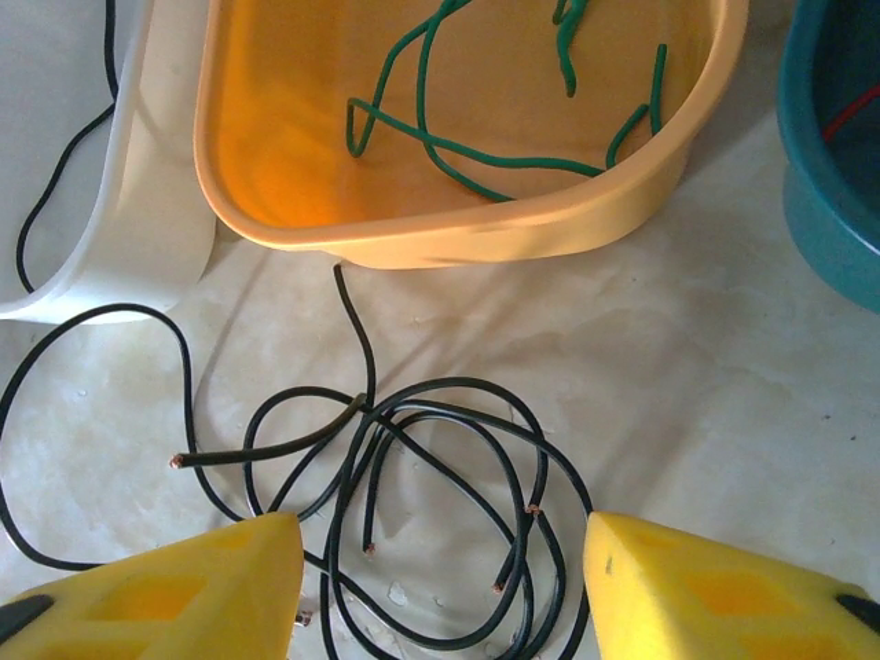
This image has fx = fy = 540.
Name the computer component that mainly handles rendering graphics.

The GPU (graphics processing unit)

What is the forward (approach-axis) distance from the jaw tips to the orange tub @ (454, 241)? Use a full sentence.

The forward offset of the orange tub @ (454, 241) from the gripper's fingertips along the gripper's pointing direction is 76 millimeters.

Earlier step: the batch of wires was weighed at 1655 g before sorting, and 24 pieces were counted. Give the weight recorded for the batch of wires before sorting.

1655 g

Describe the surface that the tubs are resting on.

They are on a pale, marbled off-white surface.

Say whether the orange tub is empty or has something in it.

Has green wires in it

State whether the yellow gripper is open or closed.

The gripper is open.

